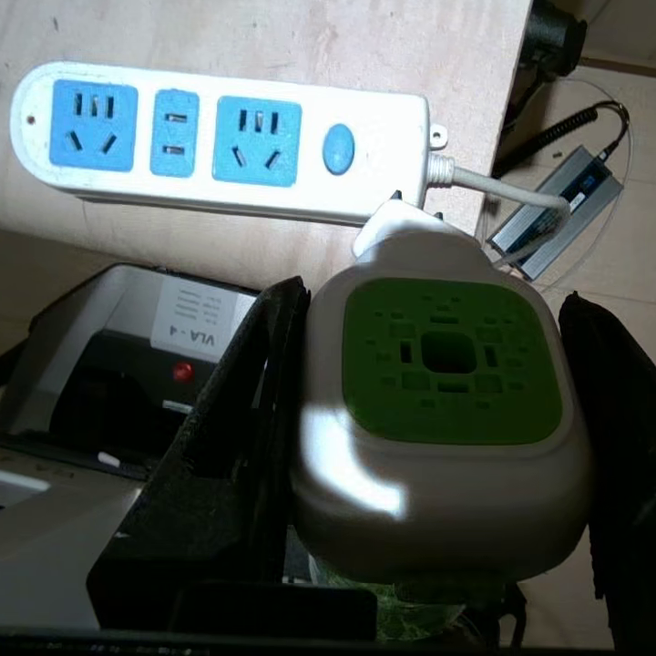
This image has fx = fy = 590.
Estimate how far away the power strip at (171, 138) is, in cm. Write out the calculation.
Physical size ≈ 17.0 cm
Opposite edges: (10, 123), (427, 163)
Size in the image = √((427 - 10)² + (163 - 123)²) = 419 px
Distance = focal length × physical size / size in the image = 590 × 17.0 / 419 = 23.9 cm
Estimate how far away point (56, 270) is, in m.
1.07
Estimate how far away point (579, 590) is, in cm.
109.7
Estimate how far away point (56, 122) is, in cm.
23.4
